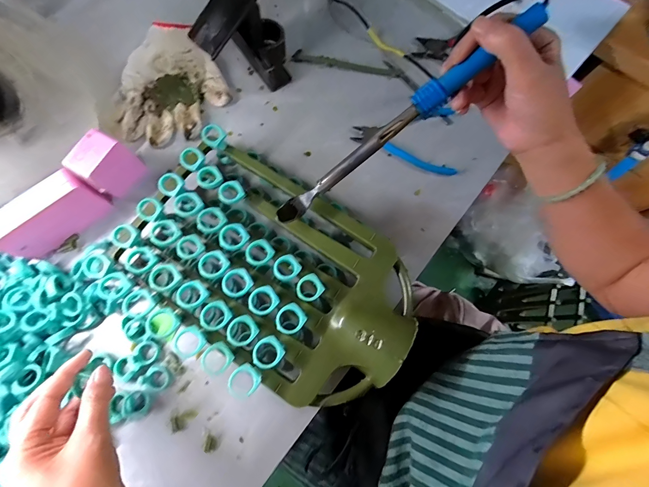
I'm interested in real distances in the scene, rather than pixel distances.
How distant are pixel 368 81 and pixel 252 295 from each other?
1.153ft

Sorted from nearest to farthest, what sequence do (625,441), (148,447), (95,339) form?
(625,441)
(148,447)
(95,339)

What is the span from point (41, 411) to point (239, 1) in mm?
482

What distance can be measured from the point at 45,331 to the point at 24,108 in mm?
282

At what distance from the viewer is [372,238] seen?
0.36 metres

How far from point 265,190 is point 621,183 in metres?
0.68

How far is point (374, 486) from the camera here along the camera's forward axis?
1.204 ft

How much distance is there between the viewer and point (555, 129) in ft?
0.89

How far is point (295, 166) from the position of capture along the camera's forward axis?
0.44 m

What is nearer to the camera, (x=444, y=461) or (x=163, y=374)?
(x=444, y=461)

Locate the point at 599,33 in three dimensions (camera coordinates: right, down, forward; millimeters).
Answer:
(448, -344, 515)

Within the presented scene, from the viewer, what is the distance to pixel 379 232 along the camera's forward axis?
422 millimetres

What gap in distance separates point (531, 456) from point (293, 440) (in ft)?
0.79

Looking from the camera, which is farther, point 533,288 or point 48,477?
point 533,288

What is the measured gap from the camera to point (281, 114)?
456mm

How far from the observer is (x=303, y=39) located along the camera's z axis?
0.55 meters

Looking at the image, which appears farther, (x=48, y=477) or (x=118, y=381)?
(x=118, y=381)

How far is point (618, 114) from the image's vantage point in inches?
24.16

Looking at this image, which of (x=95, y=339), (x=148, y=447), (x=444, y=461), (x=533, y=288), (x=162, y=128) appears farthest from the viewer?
(x=533, y=288)

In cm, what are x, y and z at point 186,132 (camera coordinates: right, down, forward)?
(-18.9, -15.2, 43.2)

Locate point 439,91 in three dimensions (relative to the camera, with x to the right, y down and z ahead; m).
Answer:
(0.098, -0.130, 0.269)

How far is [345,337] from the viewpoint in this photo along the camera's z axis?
1.072 ft

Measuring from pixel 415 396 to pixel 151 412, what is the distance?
0.29m
